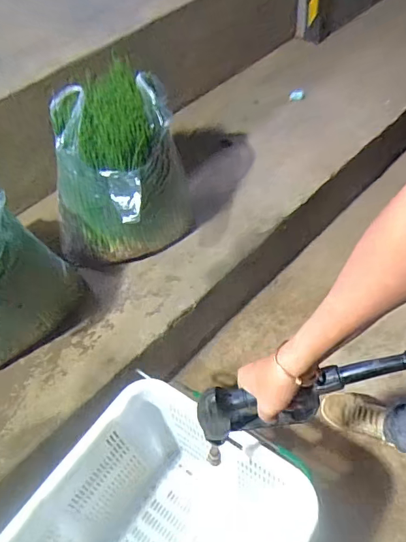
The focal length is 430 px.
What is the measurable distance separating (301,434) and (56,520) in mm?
606

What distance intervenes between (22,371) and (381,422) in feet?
2.965

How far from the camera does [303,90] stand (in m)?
1.748

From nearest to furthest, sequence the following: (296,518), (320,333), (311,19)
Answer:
(320,333) < (296,518) < (311,19)

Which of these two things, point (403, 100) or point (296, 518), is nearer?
point (296, 518)

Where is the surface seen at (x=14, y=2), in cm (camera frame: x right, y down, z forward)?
(-53.6, -76.3, 122.9)

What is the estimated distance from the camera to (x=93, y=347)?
3.783 ft

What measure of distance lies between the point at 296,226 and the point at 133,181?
0.632 metres

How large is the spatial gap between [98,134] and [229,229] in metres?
0.510

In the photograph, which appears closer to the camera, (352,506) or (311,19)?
(352,506)

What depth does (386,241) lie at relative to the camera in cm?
40.2

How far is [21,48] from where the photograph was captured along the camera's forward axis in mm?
1374

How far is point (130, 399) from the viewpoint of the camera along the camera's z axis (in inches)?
37.95

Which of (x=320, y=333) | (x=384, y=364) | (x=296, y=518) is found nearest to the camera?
(x=320, y=333)

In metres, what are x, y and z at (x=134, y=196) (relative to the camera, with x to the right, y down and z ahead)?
(-0.165, -0.177, 1.032)

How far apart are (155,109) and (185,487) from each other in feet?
3.200

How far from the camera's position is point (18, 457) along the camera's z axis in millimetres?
957

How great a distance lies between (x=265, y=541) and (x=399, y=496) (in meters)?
0.340

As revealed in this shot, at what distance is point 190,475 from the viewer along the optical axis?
3.728ft

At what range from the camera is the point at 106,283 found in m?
1.232

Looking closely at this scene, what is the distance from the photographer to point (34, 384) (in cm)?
106.8

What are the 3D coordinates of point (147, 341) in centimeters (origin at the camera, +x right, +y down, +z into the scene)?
(-14.9, 19.1, 116.4)

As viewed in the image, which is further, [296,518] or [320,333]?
[296,518]
